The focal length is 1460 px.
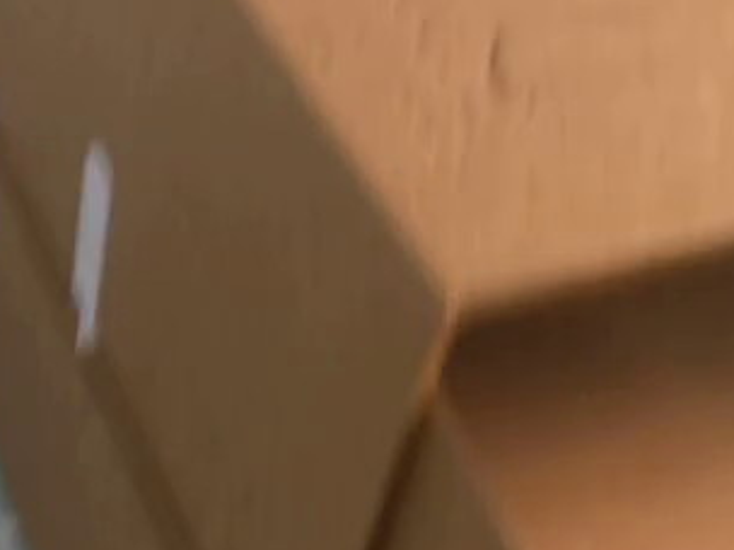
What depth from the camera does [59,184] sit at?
403mm

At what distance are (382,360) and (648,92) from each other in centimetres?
8.2

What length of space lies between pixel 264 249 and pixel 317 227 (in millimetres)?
23

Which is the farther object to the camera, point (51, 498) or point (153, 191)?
point (51, 498)

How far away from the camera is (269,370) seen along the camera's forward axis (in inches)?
11.97

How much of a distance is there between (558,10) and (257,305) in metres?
0.09

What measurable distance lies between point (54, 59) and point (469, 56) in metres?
0.14

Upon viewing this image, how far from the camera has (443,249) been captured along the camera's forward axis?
9.91 inches

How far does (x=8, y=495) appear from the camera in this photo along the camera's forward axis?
540 mm

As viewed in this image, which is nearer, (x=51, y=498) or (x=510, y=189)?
(x=510, y=189)

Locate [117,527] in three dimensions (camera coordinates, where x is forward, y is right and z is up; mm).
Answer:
(415, -72, -73)

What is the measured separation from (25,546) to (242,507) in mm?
232

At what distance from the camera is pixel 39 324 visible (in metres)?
0.45

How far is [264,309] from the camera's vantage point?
0.30 m

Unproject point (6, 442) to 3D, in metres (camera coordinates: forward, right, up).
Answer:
(0.522, -0.131, -0.061)

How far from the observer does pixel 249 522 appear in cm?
32.7

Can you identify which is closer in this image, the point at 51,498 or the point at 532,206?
the point at 532,206

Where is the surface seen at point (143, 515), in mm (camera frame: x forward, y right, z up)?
(389, -60, -65)

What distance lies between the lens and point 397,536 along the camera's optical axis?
0.898ft

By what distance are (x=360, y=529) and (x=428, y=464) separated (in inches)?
1.17

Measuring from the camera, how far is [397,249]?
25.3 cm
